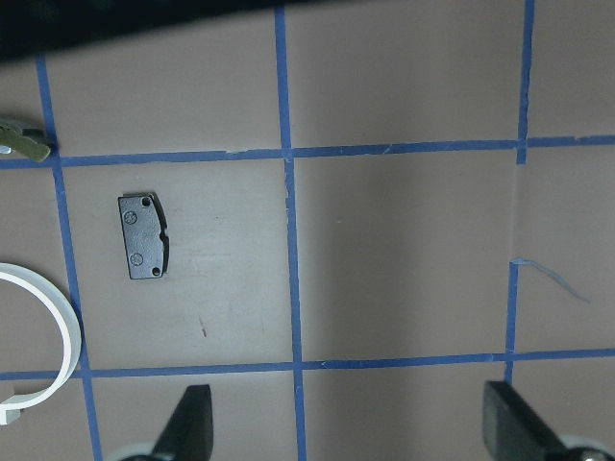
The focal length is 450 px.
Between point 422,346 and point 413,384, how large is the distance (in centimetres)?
4.8

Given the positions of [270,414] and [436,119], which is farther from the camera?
[270,414]

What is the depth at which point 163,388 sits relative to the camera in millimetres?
513

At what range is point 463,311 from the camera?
1.634 ft

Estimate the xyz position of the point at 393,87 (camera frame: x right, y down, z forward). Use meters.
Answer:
(0.084, -0.146, 0.451)

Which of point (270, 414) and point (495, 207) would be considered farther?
point (270, 414)

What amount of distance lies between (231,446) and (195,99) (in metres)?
0.40

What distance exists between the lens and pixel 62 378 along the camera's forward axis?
48.6cm

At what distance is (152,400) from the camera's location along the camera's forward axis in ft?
1.69

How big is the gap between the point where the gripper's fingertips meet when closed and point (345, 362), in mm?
361

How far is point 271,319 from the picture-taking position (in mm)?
498

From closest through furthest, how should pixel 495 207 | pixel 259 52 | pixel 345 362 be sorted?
pixel 259 52, pixel 495 207, pixel 345 362

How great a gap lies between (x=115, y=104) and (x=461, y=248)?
0.39 m

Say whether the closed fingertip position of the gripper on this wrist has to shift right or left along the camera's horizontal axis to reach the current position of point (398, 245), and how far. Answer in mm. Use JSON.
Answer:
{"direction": "right", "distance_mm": 83}

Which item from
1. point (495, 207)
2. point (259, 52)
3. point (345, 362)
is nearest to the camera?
point (259, 52)

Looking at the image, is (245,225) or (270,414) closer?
(245,225)

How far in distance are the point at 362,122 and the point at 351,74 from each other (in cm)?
4.9

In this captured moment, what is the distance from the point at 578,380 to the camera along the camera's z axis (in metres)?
0.52

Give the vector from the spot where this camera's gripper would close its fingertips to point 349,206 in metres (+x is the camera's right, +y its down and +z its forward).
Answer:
(0.029, -0.084, 0.314)

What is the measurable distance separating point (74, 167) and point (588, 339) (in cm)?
59.5

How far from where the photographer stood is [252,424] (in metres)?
0.52

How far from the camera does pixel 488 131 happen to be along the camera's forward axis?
46.0cm

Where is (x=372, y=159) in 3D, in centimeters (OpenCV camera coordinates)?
(6.5, -7.6, 46.4)

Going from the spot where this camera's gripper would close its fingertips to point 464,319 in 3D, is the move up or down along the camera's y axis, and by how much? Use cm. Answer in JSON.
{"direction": "down", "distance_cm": 4.0}

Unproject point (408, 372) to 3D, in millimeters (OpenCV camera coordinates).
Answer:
(113, 161, 512)

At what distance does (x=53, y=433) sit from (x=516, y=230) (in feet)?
1.90

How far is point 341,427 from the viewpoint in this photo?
525mm
